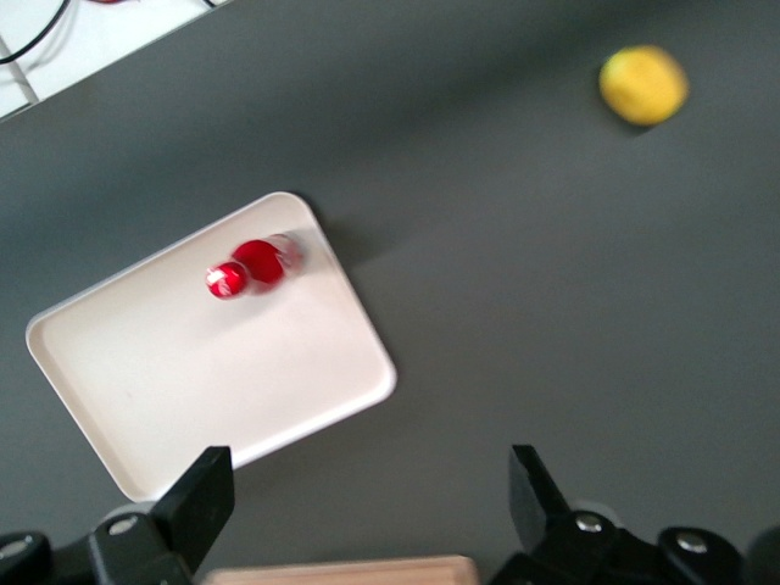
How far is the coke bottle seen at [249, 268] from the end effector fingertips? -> approximately 0.275 m
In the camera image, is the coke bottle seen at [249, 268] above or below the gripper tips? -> above
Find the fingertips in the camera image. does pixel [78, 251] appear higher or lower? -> higher
